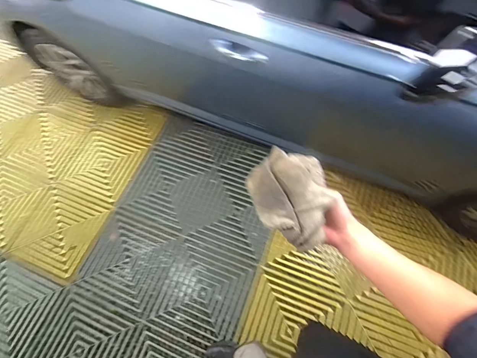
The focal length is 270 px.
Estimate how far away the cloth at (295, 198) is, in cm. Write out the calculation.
Opposite edges: (299, 154), (299, 251)
Real size ≈ 16.0 cm
Size in the image = 251 - 154 = 97 px
Distance = focal length · real size / size in the image = 270 · 16.0 / 97 = 44.5 cm
